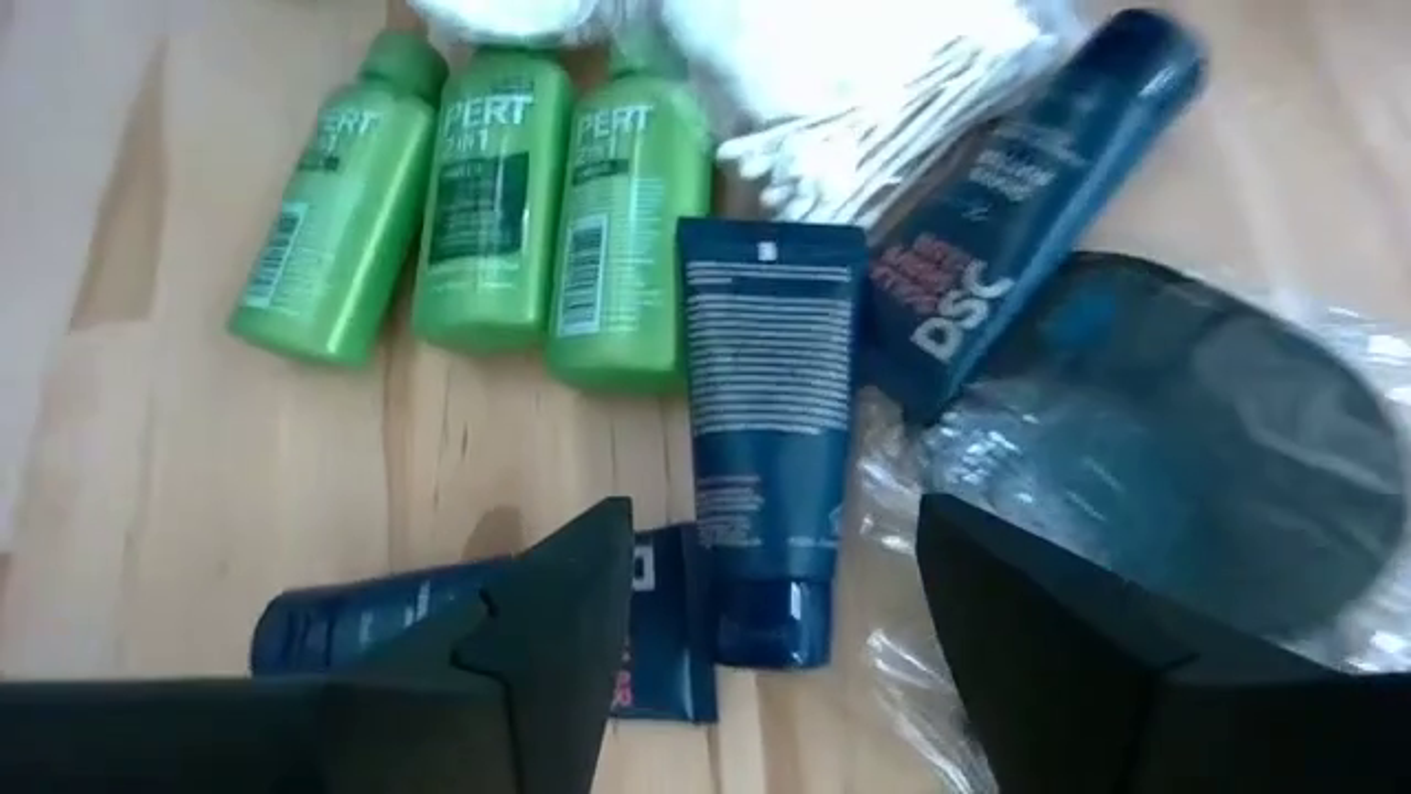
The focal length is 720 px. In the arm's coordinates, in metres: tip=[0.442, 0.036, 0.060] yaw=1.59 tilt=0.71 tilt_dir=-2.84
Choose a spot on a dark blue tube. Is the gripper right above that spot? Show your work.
Dark blue tube: pixel (763, 428)
Where the gripper would land: (817, 547)
Gap right in the picture ≈ -0.011 m
Gap up in the picture ≈ 0.024 m
Picture right, in the arm's axes = (cos(yaw), sin(yaw)) = (cos(1.59), sin(1.59)) = (-0.019, 1.000)
Picture up, in the arm's axes = (-sin(yaw), cos(yaw)) = (-1.000, -0.019)
Move = gap right × picture right + gap up × picture up = -0.011 × (-0.019, 1.000) + 0.024 × (-1.000, -0.019) = (-0.024, -0.011) m
New position = tip + move = (0.442, 0.036) + (-0.024, -0.011) = (0.418, 0.025) m
Distance to move = √((-0.024)² + (-0.011)²) = 0.026 m
Lined up (within 0.02 m)? 0.026 ≥ 0.02, so no
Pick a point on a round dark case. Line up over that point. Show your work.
Round dark case: pixel (1202, 444)
Where the gripper would land: (817, 547)
Gap right in the picture ≈ 0.077 m
Gap up in the picture ≈ 0.020 m
Picture right, in the arm's axes = (cos(yaw), sin(yaw)) = (cos(1.59), sin(1.59)) = (-0.019, 1.000)
Picture up, in the arm's axes = (-sin(yaw), cos(yaw)) = (-1.000, -0.019)
Move = gap right × picture right + gap up × picture up = 0.077 × (-0.019, 1.000) + 0.020 × (-1.000, -0.019) = (-0.021, 0.077) m
New position = tip + move = (0.442, 0.036) + (-0.021, 0.077) = (0.421, 0.113) m
Distance to move = √((-0.021)² + 0.077²) = 0.080 m
Lined up to begin with (within 0.02 m)? 0.080 ≥ 0.02, so no
